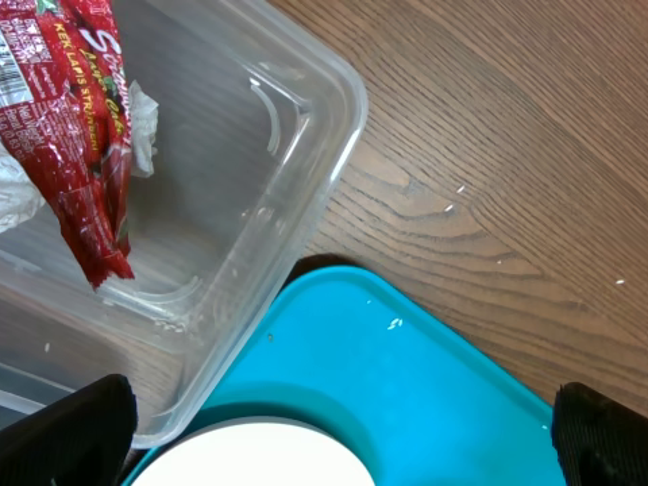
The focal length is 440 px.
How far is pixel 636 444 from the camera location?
67 mm

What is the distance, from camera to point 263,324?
0.30 metres

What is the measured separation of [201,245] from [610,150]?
0.29 metres

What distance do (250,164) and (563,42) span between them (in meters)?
0.22

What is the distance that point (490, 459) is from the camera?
358mm

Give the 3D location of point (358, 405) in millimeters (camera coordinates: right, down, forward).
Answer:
(26, 121, 325)

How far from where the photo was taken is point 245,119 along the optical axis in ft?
0.87

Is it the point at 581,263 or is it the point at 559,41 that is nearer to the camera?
the point at 559,41

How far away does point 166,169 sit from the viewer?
0.27 metres

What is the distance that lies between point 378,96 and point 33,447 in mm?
253

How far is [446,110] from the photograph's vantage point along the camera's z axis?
0.927 ft

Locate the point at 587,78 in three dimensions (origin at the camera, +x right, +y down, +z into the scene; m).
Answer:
(0.182, -0.113, 0.291)

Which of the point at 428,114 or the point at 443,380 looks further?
the point at 443,380

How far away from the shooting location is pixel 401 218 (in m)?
0.30

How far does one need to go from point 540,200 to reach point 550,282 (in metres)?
0.07

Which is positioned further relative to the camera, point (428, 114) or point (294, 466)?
point (294, 466)

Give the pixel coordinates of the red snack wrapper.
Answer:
[61, 122]

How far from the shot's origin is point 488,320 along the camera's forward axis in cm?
32.7
